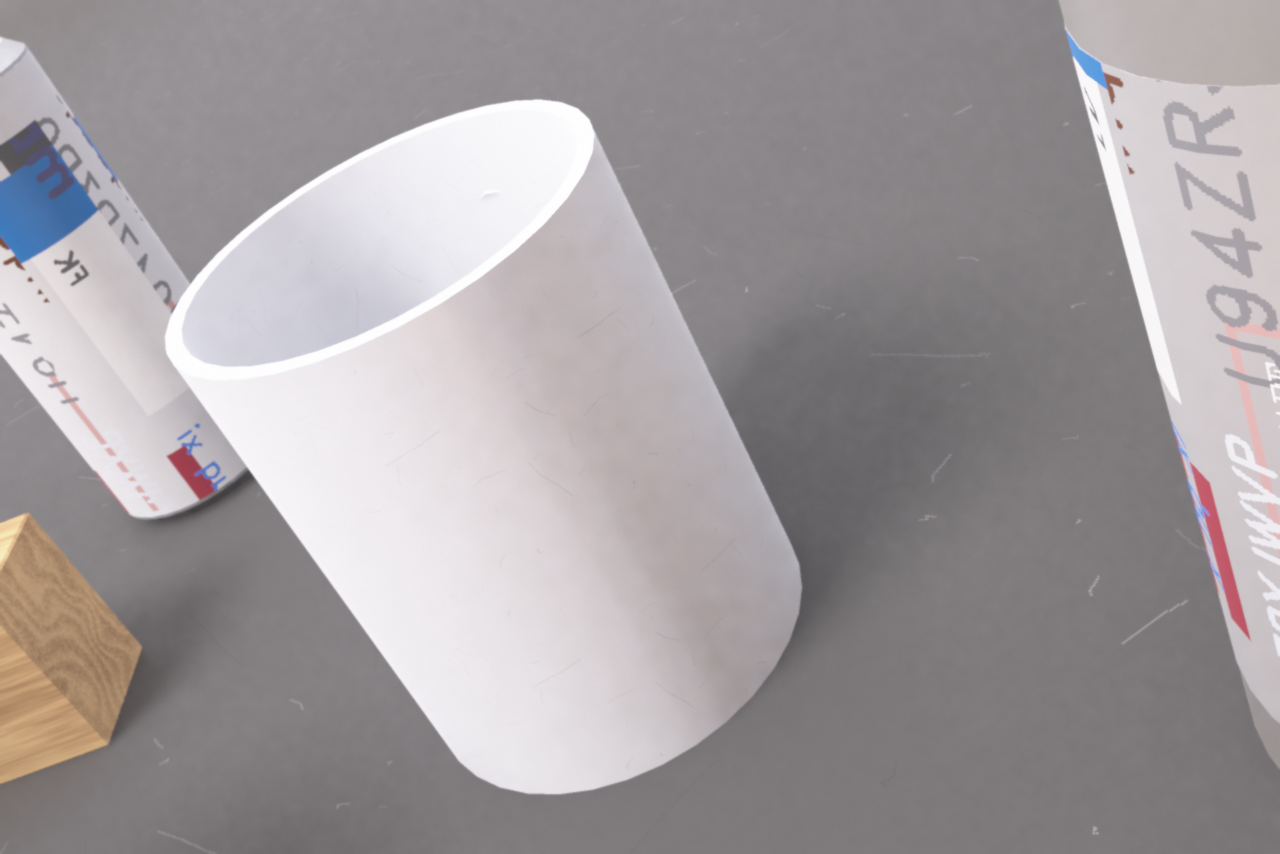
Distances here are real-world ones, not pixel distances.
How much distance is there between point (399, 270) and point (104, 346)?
13.5cm

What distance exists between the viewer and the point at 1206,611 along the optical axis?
0.251 metres

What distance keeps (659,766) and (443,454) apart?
80 mm

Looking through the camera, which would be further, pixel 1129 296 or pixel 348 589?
pixel 1129 296

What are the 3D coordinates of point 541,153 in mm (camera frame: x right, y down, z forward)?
(-19, -52, 279)

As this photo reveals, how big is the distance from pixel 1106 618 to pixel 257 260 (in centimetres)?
17.0

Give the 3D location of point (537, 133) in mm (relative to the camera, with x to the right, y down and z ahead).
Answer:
(-19, -55, 275)

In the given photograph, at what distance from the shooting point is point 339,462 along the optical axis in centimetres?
23.5

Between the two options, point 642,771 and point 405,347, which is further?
point 642,771

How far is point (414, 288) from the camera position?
0.996 feet

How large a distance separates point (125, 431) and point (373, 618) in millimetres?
175

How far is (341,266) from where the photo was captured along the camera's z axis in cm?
29.5

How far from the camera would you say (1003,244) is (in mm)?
366

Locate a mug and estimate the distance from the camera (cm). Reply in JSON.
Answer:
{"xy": [501, 446], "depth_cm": 23.5}

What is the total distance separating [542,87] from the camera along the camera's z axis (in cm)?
59.7

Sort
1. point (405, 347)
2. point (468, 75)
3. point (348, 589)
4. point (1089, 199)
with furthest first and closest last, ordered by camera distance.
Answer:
1. point (468, 75)
2. point (1089, 199)
3. point (348, 589)
4. point (405, 347)

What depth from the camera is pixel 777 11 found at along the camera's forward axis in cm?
55.6

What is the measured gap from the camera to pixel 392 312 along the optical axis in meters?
0.304
